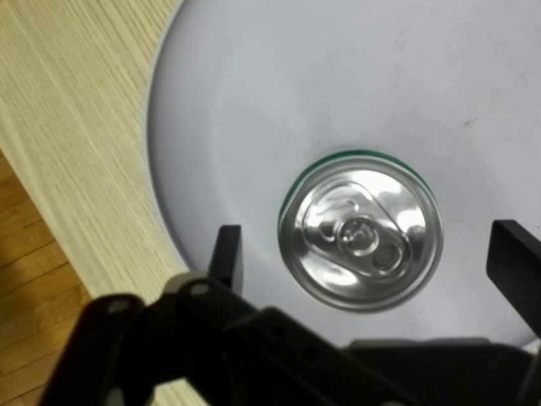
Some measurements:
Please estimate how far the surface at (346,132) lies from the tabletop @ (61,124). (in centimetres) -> about 17.3 centimetres
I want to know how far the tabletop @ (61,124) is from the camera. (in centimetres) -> about 28.4 centimetres
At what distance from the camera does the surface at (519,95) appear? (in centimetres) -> about 24.2 centimetres
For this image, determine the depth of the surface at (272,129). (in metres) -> about 0.263 metres
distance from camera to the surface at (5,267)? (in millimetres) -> about 1246 millimetres
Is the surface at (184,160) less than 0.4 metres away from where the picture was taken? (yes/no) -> yes
